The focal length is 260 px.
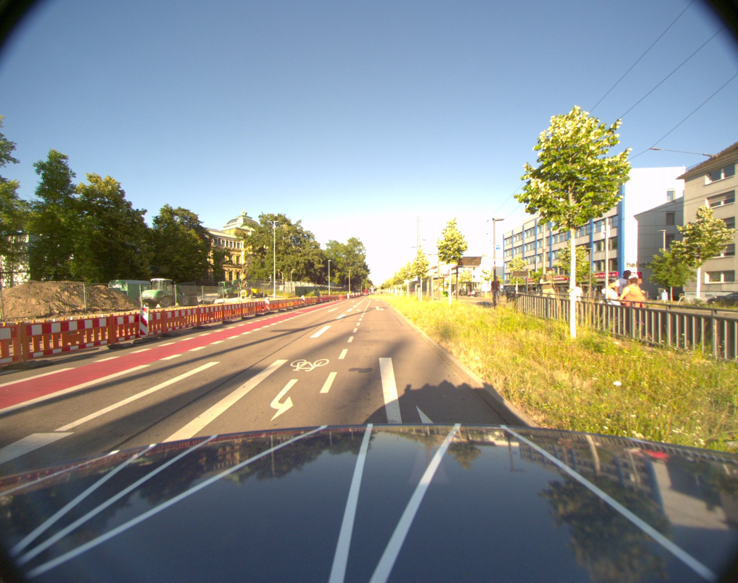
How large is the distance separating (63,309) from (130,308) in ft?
12.5

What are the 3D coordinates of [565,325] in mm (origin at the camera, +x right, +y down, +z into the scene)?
(5045, 798, 6708)

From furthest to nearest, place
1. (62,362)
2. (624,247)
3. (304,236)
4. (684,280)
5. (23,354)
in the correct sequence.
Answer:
(304,236) → (624,247) → (684,280) → (23,354) → (62,362)

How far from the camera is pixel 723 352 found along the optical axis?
409 centimetres

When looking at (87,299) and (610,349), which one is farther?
(87,299)

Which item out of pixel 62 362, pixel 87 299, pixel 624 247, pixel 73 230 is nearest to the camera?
pixel 62 362

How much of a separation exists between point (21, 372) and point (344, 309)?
19694mm

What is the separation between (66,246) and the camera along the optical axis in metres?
30.0

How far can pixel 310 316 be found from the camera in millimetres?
17967

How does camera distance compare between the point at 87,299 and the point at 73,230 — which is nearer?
the point at 87,299

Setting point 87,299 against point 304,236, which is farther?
point 304,236

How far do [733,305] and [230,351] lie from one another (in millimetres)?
25266

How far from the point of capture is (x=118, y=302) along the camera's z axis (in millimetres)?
18772

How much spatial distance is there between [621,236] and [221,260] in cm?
8887

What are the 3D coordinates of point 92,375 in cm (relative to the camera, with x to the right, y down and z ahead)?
(-628, 183, 585)

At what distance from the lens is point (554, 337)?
643cm

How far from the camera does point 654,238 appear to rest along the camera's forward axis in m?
38.4

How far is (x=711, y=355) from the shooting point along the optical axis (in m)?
4.35

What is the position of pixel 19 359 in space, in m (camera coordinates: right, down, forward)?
(-9.93, 1.85, 7.34)

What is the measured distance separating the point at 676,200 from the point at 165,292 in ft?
219

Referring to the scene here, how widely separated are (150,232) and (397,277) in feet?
132

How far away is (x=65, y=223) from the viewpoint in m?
29.3

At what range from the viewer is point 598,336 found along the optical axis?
5587mm
